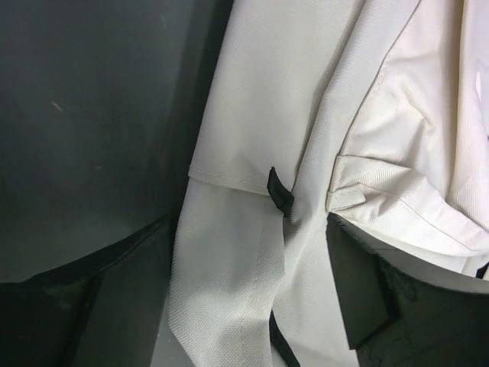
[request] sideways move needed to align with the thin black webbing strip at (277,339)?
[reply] 1.6cm to the right
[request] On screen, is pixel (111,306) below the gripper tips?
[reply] yes
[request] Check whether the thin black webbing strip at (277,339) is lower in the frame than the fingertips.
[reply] yes
